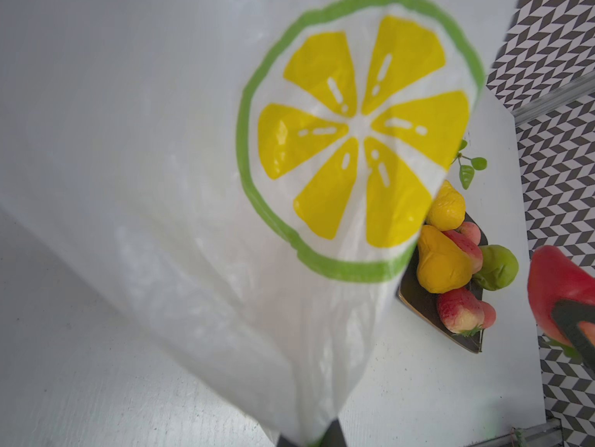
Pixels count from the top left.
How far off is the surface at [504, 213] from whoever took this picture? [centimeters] 56.7 centimeters
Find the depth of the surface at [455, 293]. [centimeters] 33.9 centimeters
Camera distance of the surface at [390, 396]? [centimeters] 29.6 centimeters
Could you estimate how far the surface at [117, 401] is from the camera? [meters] 0.169 meters
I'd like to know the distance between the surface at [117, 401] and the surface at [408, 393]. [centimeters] 30.9 centimeters
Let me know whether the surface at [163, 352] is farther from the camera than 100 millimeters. yes
